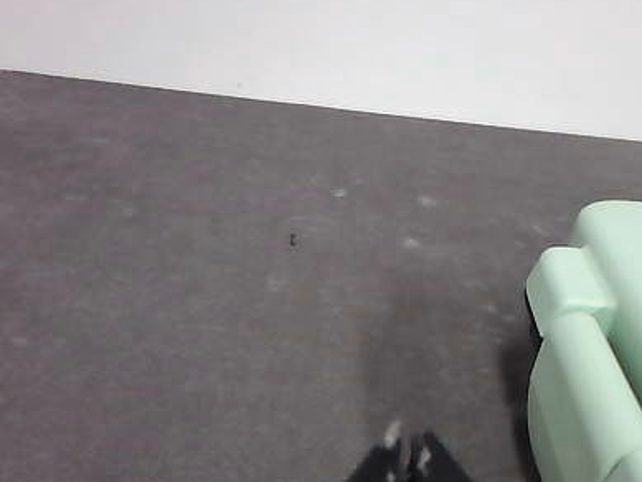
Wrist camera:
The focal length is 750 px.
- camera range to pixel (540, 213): 54.2 cm
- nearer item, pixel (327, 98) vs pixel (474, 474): Pixel (474, 474)
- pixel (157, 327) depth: 37.8 cm
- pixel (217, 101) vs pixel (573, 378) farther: Pixel (217, 101)
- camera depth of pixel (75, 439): 30.6 cm
